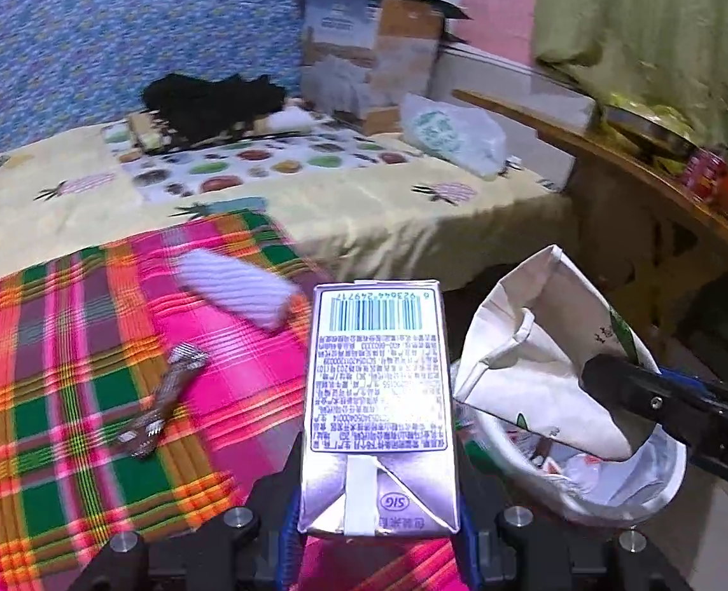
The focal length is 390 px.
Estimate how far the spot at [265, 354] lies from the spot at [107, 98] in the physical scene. 124.5 cm
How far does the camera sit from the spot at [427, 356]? 9.6 cm
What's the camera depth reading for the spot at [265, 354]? 28.7 cm
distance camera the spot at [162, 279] 33.6 cm
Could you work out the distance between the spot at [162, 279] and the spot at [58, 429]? 17.4 cm
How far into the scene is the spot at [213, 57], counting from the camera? 111.9 cm
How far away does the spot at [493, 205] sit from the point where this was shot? 86.8 cm
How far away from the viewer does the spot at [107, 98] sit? 96.1 cm
